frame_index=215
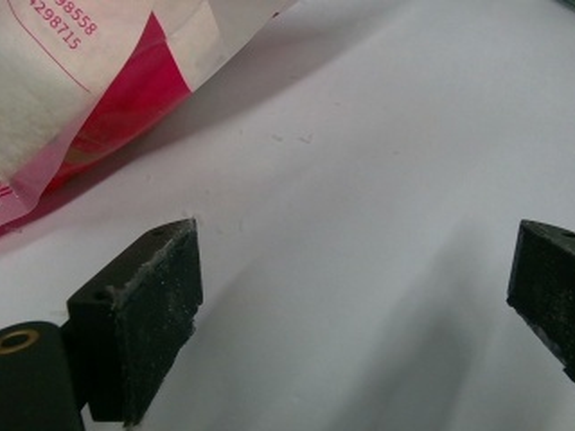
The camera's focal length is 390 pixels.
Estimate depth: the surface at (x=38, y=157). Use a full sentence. From the viewpoint of this photo, the surface at (x=38, y=157) is 0.108 metres away.
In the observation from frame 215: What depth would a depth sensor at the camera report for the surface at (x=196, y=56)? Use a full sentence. From where the picture was taken, the surface at (x=196, y=56) is about 0.100 metres away.
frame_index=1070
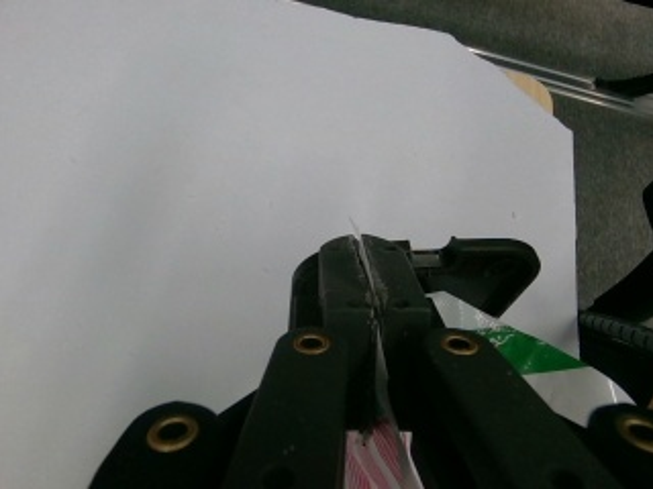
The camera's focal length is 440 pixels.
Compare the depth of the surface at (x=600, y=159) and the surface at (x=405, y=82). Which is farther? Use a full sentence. Given the surface at (x=600, y=159) and the surface at (x=405, y=82), the farther one from the lens is the surface at (x=600, y=159).
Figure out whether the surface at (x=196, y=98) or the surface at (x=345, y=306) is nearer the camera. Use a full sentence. Of the surface at (x=345, y=306) and the surface at (x=196, y=98), the camera is closer to the surface at (x=345, y=306).
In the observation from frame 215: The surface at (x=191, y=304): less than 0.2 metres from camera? yep
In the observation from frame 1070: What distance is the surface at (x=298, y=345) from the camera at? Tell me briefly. The depth of the surface at (x=298, y=345) is 0.073 metres.
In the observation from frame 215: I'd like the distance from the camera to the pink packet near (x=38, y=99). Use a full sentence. The photo places the pink packet near (x=38, y=99) at a depth of 0.101 metres.
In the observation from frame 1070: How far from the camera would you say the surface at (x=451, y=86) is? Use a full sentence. In camera coordinates, the surface at (x=451, y=86) has a depth of 0.347 metres.
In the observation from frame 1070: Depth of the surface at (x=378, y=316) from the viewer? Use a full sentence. The distance from the camera to the surface at (x=378, y=316) is 0.085 metres.
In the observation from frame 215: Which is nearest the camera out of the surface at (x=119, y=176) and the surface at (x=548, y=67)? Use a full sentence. Measured from the camera, the closer of the surface at (x=119, y=176) and the surface at (x=548, y=67) is the surface at (x=119, y=176).
